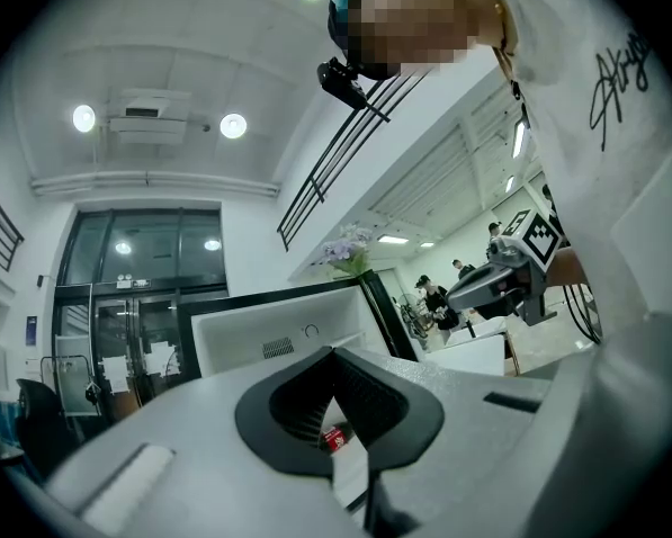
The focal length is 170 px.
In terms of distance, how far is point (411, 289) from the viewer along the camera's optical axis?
18.150 ft

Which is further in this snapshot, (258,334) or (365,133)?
(365,133)

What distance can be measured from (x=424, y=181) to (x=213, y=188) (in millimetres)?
4513

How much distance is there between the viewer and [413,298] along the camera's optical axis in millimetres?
5234

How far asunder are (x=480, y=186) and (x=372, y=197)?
322.9 centimetres

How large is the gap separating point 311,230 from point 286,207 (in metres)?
1.379

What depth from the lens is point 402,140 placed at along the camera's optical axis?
159.1 centimetres

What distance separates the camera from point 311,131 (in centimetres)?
307.3

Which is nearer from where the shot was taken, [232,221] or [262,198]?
[232,221]

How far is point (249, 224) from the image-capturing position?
11.761 feet

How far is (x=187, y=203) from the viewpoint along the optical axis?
2964 mm

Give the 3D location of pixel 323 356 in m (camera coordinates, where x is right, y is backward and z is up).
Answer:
(-0.007, -0.096, -0.053)

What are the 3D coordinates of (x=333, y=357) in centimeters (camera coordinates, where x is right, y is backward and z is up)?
(-0.1, -9.9, -5.5)

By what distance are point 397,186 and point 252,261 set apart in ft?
9.928

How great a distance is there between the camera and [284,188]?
397.8 cm

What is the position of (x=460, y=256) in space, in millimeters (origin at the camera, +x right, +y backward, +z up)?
(3994, -4723, 405)

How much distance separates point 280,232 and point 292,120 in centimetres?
259.5

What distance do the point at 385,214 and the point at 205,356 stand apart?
10.704 ft

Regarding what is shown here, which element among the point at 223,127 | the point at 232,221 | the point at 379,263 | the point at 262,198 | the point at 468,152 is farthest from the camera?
the point at 379,263

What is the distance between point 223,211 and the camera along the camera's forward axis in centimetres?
333.8

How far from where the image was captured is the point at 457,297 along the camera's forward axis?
0.216 m

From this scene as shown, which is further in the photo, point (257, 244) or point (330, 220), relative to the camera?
point (257, 244)

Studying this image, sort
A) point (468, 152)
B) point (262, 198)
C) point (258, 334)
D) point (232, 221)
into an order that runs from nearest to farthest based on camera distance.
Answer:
point (258, 334)
point (468, 152)
point (232, 221)
point (262, 198)
